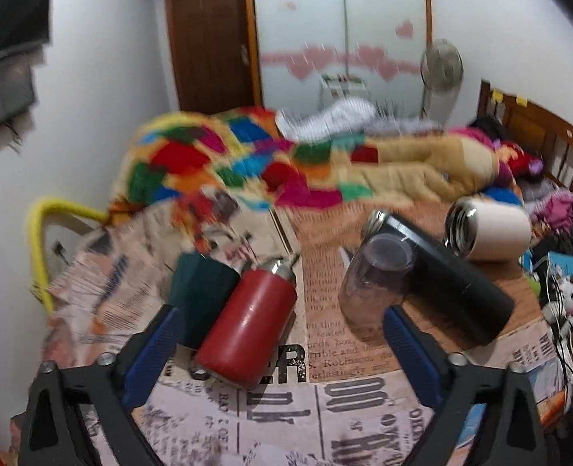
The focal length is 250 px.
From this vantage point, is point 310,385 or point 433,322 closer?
point 310,385

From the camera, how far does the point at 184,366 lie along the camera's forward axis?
0.216 m

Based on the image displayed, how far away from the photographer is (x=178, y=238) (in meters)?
0.478

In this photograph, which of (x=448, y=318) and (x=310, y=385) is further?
(x=448, y=318)

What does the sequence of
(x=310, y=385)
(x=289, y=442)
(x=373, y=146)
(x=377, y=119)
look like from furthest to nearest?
(x=377, y=119)
(x=373, y=146)
(x=310, y=385)
(x=289, y=442)

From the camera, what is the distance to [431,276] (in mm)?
225

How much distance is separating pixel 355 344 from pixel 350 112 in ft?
2.879

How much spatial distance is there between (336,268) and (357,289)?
7.9cm

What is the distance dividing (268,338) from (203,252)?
0.267 meters

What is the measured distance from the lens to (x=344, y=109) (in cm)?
88.4

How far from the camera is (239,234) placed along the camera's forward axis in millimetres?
448

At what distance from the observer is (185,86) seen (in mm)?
2189

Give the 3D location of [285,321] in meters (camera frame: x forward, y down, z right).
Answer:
(0.225, 0.085, -0.001)

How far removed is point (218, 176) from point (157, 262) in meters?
0.286

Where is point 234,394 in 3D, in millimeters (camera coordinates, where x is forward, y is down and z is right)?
(195, 155, -49)

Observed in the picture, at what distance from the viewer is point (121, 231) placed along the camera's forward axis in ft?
1.793

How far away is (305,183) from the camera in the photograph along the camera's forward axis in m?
0.605

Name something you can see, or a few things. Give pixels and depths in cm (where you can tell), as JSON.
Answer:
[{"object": "white cup", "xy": [489, 230], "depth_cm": 23.3}, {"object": "black flask", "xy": [449, 280], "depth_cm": 21.0}, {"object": "red flask", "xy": [248, 324], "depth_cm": 20.0}, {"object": "clear glass cup", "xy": [376, 282]}, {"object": "dark green cup", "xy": [199, 290], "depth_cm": 21.6}, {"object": "newspaper-covered table", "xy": [282, 416], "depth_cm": 17.7}]
